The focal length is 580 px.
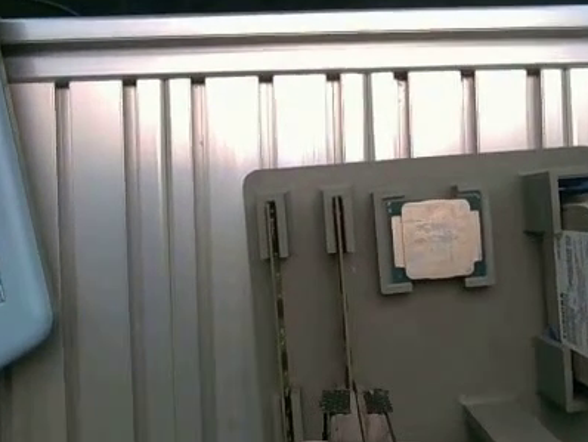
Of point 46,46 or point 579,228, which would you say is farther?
point 46,46

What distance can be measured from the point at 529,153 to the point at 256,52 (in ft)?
0.56

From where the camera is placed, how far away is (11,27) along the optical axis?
34.7 centimetres

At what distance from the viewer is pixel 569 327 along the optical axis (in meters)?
0.30

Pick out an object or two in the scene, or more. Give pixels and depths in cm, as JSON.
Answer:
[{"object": "grey tray", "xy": [500, 385], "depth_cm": 33.2}, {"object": "ram", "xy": [344, 312], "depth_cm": 32.9}, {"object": "processor chip", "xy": [441, 241], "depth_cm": 32.0}]

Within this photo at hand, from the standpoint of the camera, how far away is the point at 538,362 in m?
0.33

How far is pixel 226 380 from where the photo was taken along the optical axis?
343 millimetres

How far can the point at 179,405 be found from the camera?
345 mm

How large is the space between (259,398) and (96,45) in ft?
0.75

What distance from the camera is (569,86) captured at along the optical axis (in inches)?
13.40

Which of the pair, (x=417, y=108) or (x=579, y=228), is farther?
(x=417, y=108)

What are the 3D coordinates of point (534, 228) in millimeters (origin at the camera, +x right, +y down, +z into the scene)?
(134, 4, 319)

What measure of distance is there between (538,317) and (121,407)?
0.815 ft

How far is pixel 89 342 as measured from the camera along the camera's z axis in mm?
346

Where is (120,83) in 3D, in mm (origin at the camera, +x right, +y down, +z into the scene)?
(-103, -82, 348)

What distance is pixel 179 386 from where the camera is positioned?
34.5 cm

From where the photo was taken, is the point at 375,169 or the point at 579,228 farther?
the point at 375,169

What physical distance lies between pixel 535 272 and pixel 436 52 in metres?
0.14
